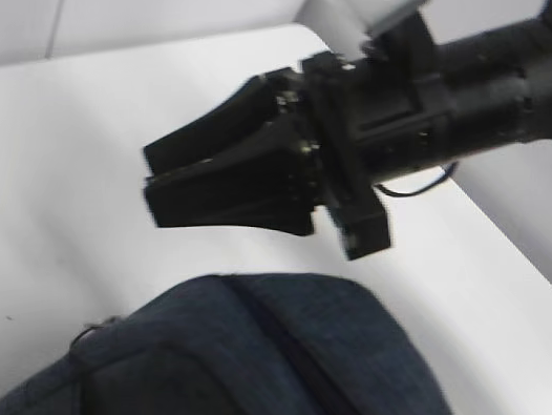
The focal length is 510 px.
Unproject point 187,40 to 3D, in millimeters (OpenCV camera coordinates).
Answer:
(-95, -179, 548)

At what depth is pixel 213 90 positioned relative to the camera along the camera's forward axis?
52.3 cm

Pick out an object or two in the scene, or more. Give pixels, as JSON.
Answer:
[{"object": "bag", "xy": [269, 367]}]

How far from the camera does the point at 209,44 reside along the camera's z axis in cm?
56.4

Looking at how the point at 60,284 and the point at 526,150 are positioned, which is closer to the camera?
the point at 60,284

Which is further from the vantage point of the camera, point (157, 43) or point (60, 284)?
point (157, 43)

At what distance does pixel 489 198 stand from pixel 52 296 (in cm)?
53.7

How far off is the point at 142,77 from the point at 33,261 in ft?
0.68

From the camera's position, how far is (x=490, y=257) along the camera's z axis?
1.904ft

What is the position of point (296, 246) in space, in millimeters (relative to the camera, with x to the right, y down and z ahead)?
(18, 35, 465)

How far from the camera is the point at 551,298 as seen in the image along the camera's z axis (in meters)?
0.59

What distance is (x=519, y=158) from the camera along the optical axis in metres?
0.63

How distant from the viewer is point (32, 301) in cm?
34.1

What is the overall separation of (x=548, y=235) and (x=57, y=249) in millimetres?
564

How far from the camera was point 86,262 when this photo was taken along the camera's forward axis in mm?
369

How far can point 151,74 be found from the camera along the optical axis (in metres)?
0.49

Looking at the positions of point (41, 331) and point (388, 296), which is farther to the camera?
point (388, 296)

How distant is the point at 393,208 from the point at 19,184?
1.148 ft
